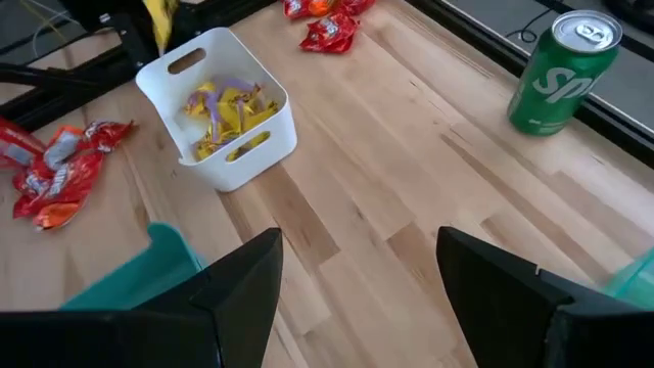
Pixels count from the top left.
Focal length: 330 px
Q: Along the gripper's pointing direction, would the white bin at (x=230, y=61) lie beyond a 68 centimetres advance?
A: No.
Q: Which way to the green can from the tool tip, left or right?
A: Right.
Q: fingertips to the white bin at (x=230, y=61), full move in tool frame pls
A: Left 15.6 centimetres, up 5.3 centimetres, forward 40.0 centimetres.
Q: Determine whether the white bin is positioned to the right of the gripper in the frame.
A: No.
